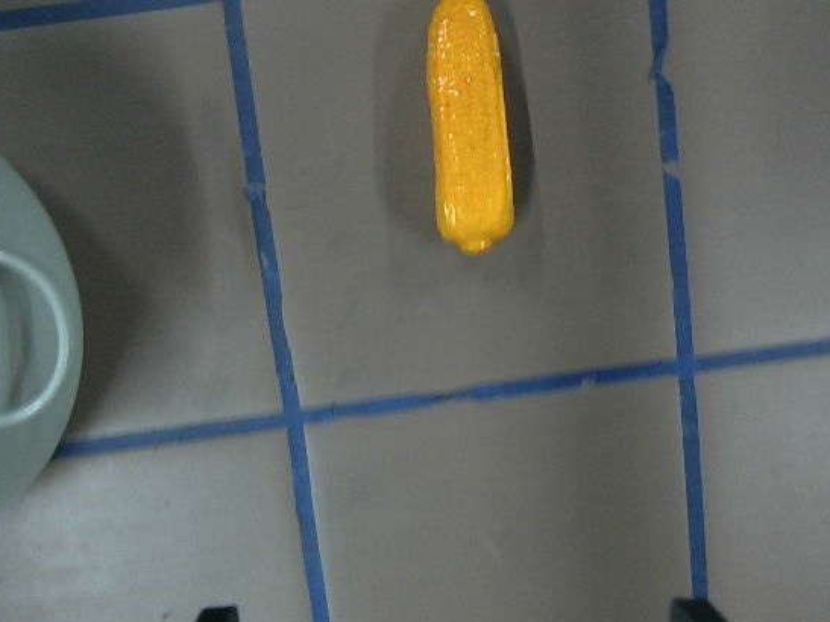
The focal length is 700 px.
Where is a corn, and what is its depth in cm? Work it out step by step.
Pixel: (474, 175)
Edges: (433, 129), (506, 124)
Span in pixels = √((506 − 433)² + (129 − 124)²) = 73 px
Actual span ≈ 3.7 cm
Depth = focal length × actual span / span in pixels = 700 × 3.7 / 73 = 35.5 cm
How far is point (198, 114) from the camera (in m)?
0.387
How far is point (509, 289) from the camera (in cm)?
40.8
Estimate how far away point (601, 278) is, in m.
0.409
